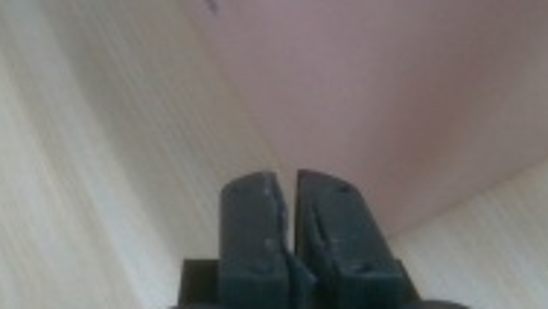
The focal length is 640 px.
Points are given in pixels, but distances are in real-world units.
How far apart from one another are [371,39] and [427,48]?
13 mm

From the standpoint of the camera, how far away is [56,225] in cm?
19.3

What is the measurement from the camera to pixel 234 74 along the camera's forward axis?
21.5 centimetres

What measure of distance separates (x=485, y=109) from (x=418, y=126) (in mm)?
14

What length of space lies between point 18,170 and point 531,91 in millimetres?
151

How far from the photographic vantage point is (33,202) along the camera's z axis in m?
0.196

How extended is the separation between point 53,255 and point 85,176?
28mm

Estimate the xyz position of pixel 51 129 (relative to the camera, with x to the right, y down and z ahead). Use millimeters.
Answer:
(-75, -8, 209)

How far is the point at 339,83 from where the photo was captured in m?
0.150

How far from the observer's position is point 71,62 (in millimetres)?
223

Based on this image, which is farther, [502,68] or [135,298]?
[135,298]

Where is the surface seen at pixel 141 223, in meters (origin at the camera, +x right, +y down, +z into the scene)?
(-0.042, 0.022, 0.197)

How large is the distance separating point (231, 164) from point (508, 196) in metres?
0.093

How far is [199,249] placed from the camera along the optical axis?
19.5cm

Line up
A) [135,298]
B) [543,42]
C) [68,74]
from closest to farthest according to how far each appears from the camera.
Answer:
1. [543,42]
2. [135,298]
3. [68,74]

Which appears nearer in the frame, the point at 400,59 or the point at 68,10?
the point at 400,59

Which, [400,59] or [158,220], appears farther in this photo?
[158,220]

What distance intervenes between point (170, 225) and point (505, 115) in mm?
103

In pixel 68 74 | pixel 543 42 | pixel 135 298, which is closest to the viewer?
pixel 543 42

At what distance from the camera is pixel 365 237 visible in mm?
86

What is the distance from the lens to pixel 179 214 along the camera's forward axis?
20.0 centimetres

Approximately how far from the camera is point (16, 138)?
0.206 metres

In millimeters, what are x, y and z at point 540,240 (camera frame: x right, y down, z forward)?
(85, 28, 210)
